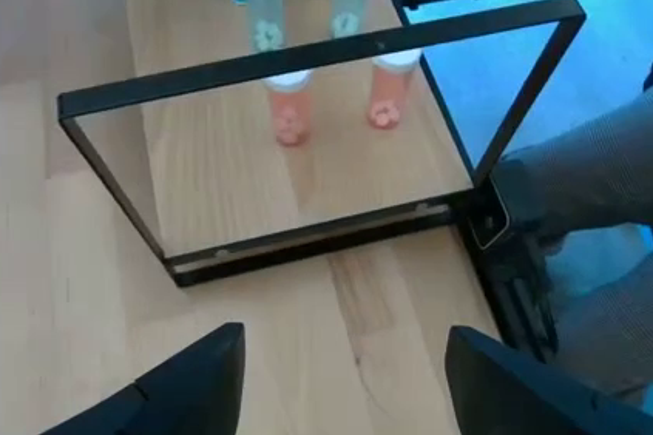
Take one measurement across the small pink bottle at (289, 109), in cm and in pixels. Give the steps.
Real size ≈ 2.5 cm
Edges: (272, 113), (311, 105)
Apparent size = √((311 - 272)² + (113 - 105)²) = 40 px
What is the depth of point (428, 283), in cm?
33.7
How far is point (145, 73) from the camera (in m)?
0.352
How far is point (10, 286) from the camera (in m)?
0.340
